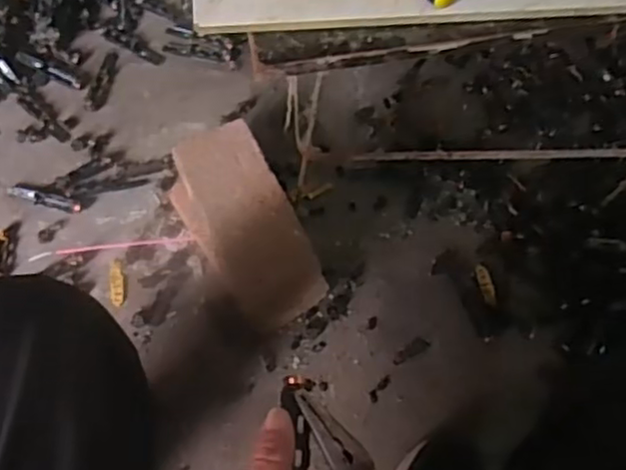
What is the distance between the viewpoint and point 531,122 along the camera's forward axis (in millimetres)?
937

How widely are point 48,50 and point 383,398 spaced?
25.19 inches

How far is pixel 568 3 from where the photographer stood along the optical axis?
487mm

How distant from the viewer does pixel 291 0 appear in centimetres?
46.6

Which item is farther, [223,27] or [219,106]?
[219,106]

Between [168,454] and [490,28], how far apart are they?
55.6cm

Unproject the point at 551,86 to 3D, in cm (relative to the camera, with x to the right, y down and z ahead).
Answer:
(32.4, -20.4, 96.7)

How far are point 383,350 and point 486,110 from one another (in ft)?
1.18

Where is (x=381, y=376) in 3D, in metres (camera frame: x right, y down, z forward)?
(0.079, 0.166, 0.812)

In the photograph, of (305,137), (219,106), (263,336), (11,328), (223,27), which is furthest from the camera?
(219,106)

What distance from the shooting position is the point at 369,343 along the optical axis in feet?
2.71

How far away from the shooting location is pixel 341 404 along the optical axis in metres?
0.80

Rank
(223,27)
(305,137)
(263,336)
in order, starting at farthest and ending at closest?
1. (263,336)
2. (305,137)
3. (223,27)

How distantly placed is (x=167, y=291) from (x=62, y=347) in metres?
0.46

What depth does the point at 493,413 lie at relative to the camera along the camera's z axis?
79.5 cm

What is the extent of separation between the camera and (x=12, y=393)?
0.34 meters

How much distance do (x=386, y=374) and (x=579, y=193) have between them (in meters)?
0.34

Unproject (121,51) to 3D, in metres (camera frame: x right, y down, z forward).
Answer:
(-0.271, -0.260, 0.943)

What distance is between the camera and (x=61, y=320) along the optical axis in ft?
1.23

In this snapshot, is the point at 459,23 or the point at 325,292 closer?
the point at 459,23

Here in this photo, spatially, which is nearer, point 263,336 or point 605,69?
point 263,336

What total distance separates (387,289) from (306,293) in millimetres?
118

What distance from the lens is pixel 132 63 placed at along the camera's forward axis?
939 millimetres
